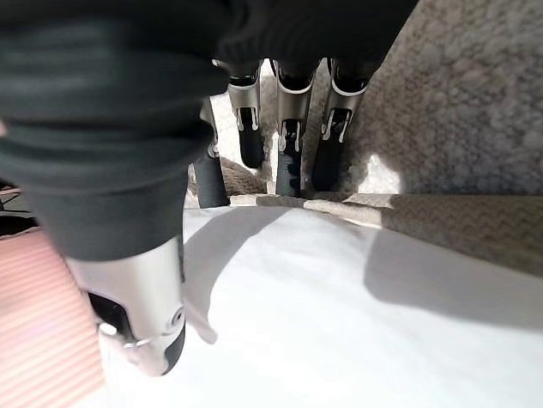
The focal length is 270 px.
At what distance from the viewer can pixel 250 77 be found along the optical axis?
0.156m

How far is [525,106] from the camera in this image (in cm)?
11.0

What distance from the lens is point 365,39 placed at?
75mm

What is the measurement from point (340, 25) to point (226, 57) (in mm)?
28

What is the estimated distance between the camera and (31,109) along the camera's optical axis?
4.2 cm

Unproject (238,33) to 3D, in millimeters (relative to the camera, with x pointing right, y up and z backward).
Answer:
(-7, 37, -62)

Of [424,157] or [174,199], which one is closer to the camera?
[174,199]

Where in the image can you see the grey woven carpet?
[476, 110]

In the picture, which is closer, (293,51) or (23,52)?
(23,52)

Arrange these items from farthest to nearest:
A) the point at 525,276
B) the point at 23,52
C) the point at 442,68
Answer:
the point at 442,68 → the point at 525,276 → the point at 23,52

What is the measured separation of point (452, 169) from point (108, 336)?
0.502ft

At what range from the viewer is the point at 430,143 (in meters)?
0.137

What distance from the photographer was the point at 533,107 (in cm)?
10.8

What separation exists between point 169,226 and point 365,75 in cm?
10.2

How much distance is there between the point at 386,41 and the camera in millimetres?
81

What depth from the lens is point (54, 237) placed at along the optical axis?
0.191 feet

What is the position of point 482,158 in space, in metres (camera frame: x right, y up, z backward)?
(0.091, 0.019, -0.123)

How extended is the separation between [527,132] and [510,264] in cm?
5.4
